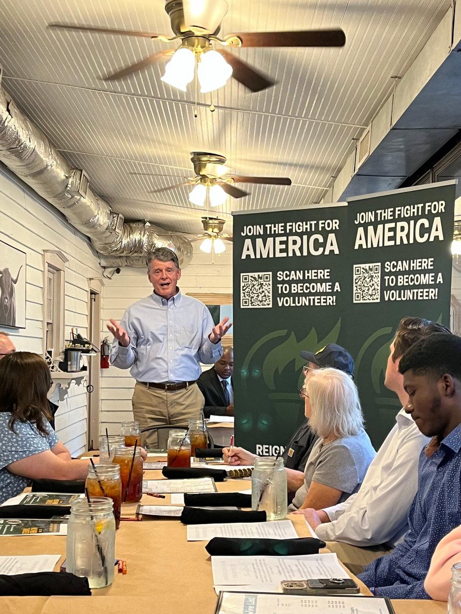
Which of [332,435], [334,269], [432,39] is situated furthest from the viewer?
[334,269]

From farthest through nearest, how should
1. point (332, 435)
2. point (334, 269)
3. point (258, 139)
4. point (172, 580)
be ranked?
point (258, 139), point (334, 269), point (332, 435), point (172, 580)

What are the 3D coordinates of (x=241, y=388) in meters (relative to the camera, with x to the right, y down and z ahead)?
(0.07, 0.53, 4.29)

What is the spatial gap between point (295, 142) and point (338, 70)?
135cm

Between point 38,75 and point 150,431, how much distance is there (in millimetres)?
2394

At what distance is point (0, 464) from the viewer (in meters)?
2.37

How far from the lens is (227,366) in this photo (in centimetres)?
638

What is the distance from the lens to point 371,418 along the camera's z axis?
3.84 m

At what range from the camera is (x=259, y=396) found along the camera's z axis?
167 inches

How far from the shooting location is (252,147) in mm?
5410

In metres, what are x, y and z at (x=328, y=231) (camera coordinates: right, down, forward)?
(0.61, -0.47, 4.12)

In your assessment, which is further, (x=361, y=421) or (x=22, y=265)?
(x=22, y=265)

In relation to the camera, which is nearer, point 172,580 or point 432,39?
point 172,580

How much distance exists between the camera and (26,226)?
5.94 metres

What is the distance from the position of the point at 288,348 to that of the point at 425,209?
1.24 meters

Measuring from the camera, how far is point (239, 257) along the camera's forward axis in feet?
14.3

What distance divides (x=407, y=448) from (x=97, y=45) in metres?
2.83

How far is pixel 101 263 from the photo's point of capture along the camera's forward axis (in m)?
9.80

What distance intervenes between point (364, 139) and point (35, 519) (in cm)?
377

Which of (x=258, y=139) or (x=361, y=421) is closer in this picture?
(x=361, y=421)

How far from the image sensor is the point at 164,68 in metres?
3.96

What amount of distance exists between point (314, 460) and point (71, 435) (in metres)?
5.62

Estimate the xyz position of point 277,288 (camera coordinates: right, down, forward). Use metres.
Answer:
(0.30, -0.12, 4.26)
